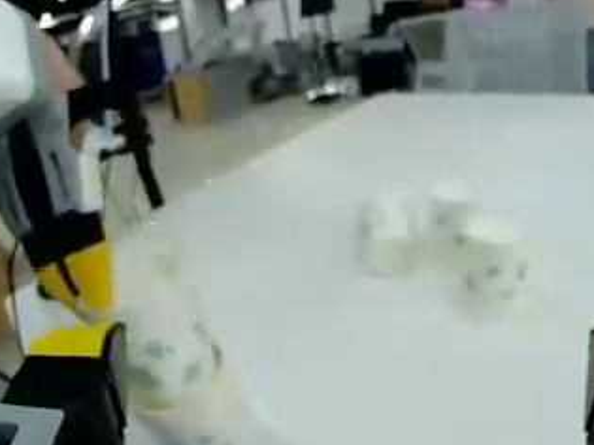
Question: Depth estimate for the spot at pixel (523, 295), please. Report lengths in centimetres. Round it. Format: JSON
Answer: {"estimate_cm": 33}

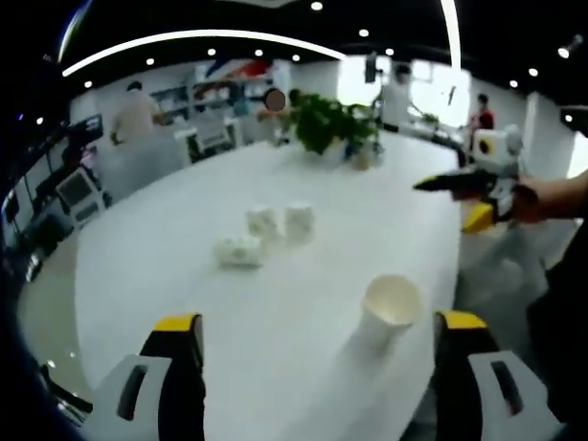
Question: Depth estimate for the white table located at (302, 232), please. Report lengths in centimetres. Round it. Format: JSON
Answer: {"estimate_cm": 42}

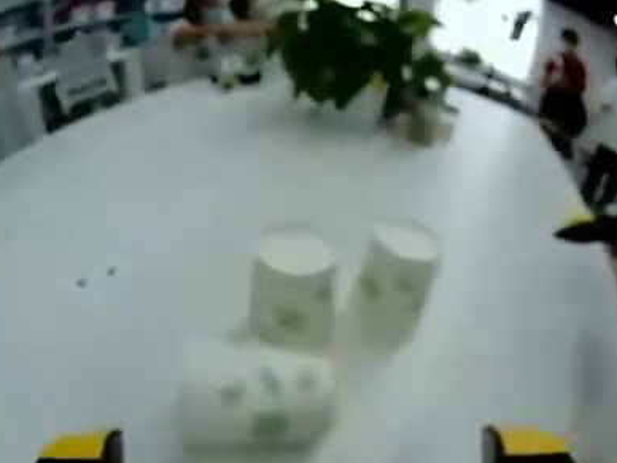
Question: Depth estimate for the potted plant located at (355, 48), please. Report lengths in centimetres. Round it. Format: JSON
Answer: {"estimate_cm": 52}

